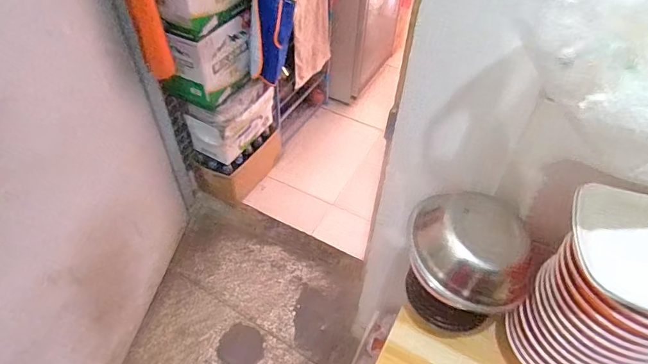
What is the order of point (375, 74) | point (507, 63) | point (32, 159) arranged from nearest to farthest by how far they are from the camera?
point (507, 63) < point (32, 159) < point (375, 74)

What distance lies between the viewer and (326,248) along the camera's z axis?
1875 millimetres

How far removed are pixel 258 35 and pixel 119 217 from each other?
0.801 meters

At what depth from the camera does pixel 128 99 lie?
137.2cm

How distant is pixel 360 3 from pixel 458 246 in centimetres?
171.8

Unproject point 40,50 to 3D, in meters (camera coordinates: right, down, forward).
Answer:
(-0.694, -0.323, 1.029)

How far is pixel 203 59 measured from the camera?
142.9 cm

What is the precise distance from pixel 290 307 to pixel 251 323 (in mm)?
166

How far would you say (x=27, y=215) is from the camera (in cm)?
95.3

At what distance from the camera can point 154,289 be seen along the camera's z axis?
1.678 m

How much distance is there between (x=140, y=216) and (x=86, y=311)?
1.224 ft

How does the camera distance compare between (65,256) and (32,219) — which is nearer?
(32,219)

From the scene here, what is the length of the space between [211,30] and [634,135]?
130.1 cm

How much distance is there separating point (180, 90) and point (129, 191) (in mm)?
392

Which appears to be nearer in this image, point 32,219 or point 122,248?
point 32,219

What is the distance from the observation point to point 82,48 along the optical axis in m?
1.146

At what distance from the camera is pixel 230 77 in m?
1.586

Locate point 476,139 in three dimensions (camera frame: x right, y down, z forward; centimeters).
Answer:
(27.8, -7.8, 76.8)

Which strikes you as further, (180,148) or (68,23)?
(180,148)

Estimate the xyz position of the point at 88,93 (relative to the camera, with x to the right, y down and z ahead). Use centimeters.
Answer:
(-66.4, -24.9, 118.4)

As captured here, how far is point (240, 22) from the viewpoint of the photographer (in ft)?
5.016

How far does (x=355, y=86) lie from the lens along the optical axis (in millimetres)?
2570

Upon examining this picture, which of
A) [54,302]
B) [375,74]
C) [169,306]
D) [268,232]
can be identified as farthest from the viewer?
[375,74]
